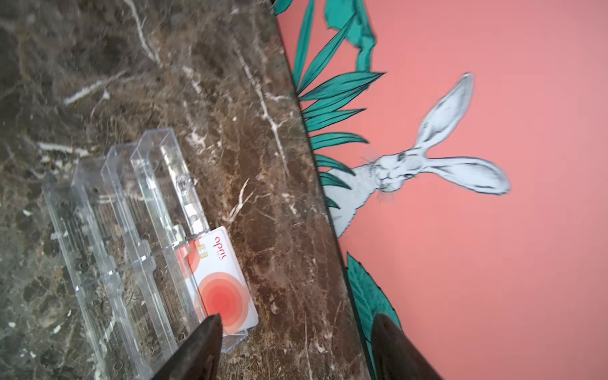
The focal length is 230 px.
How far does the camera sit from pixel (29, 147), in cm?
About 21.7 centimeters.
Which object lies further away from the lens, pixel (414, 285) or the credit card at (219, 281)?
The more distant is pixel (414, 285).
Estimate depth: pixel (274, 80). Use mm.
Somewhere near 494 millimeters.
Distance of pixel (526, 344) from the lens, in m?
It's 0.299 meters away.
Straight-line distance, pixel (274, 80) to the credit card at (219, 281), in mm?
Approximately 420 millimeters.
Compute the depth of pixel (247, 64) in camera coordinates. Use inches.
Roughly 17.9 inches from the viewpoint.
